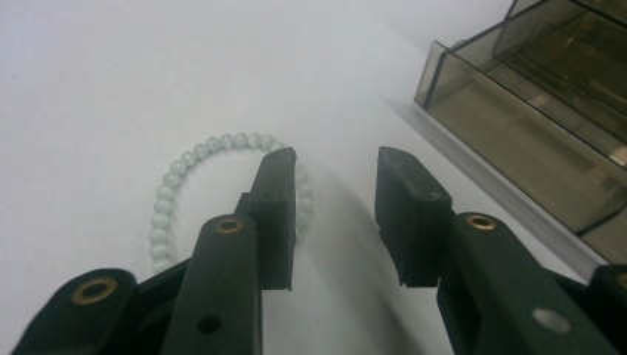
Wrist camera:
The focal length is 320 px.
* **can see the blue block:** no
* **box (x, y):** [533, 89]
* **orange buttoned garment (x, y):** can't see any orange buttoned garment
